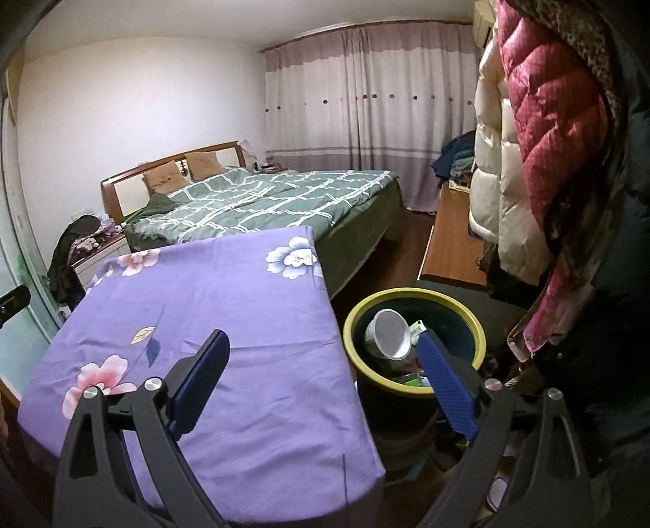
- the spot at (x=316, y=372) distance to camera: 25.8 cm.
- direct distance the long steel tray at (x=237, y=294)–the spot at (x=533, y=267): No long steel tray visible.
- white plastic cup pixel: (x=388, y=335)
